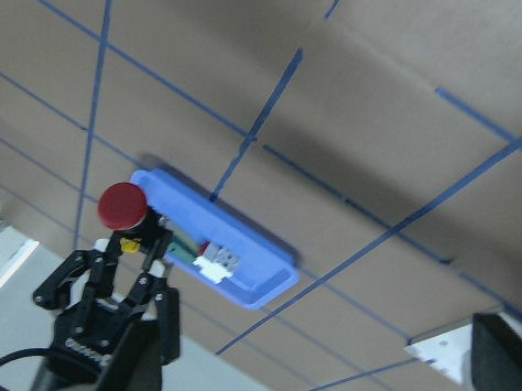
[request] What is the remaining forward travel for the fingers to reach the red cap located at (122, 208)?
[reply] Approximately 315 millimetres.
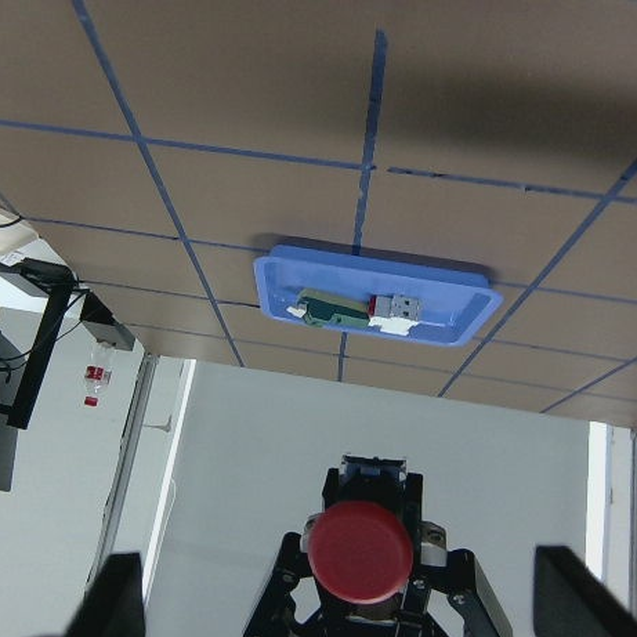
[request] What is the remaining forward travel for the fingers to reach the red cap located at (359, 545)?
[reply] Approximately 103 millimetres.
